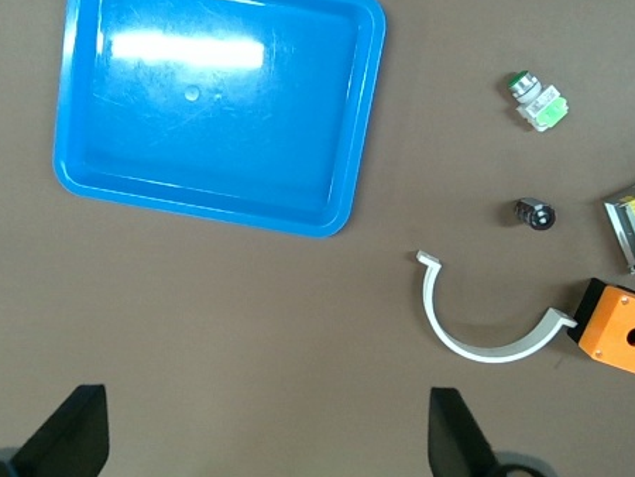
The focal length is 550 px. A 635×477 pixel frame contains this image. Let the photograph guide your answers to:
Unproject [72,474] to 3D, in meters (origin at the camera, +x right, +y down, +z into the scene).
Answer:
(-0.058, 0.056, 0.130)

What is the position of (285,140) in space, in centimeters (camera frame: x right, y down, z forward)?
(-3.6, -11.0, 60.9)

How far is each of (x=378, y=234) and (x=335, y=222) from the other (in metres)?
0.063

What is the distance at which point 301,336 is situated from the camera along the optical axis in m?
0.664

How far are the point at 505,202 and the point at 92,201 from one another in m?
0.476

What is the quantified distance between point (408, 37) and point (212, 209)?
284 millimetres

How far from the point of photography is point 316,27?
1.903 ft

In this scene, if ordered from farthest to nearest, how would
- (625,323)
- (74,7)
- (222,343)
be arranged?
(222,343) → (625,323) → (74,7)

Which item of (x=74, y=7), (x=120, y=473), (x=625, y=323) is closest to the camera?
(x=74, y=7)

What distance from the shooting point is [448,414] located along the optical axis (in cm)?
13.6

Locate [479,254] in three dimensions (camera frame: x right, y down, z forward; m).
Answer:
(0.187, 0.018, 0.641)

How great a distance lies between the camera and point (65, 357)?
67.2 cm

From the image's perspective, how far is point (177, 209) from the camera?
60.0 cm

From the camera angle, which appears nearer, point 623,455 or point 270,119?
point 270,119

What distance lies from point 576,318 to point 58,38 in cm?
66.6

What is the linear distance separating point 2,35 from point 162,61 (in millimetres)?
181

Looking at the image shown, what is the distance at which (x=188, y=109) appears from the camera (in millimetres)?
601

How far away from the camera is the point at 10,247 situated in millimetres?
638

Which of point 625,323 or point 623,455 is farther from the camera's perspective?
point 623,455

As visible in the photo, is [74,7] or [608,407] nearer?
[74,7]

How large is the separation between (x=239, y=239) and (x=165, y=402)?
0.232 m

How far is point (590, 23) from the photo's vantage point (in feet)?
1.901

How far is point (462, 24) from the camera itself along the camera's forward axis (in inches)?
22.84
